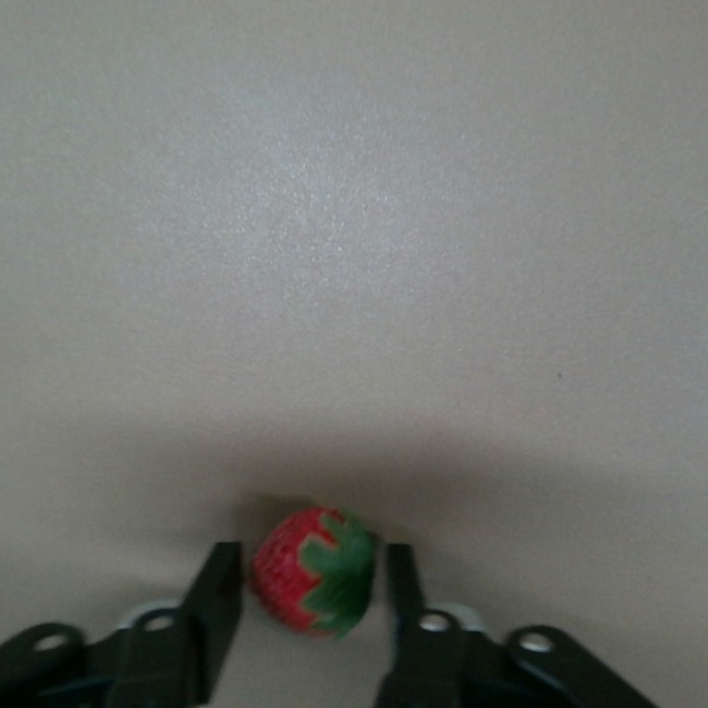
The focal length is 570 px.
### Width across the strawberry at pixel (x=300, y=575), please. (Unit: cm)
3.0 cm

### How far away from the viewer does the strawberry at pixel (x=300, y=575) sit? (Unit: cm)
13.1 cm

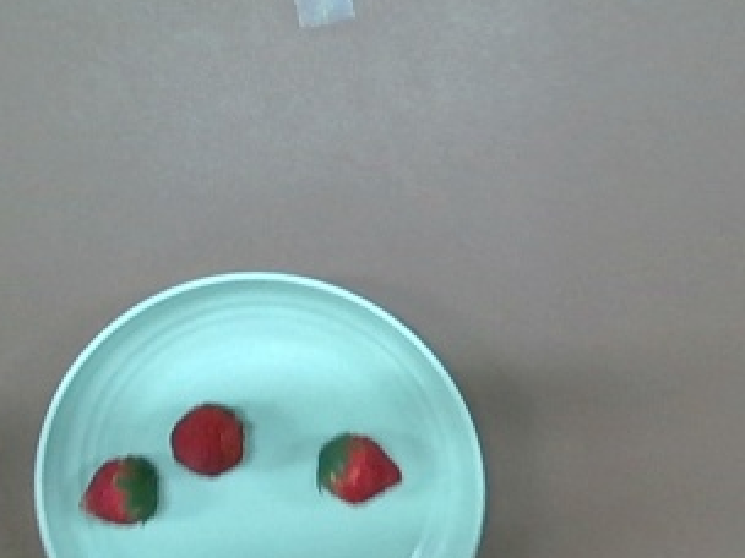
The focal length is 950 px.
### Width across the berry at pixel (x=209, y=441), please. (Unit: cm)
3.1 cm

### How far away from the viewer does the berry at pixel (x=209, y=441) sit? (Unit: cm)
41.1 cm

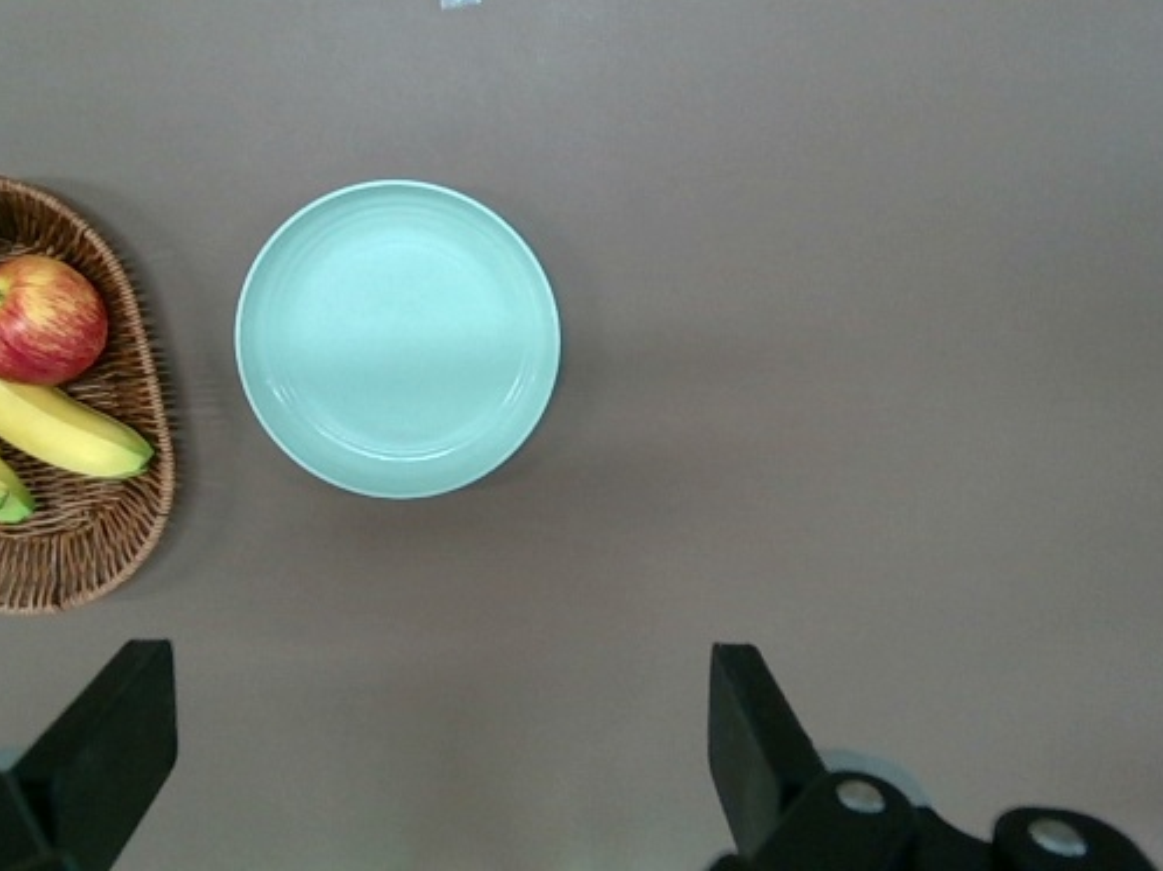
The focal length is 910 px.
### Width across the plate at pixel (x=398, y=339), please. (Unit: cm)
19.9 cm

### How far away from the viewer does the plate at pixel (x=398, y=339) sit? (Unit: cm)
57.2 cm

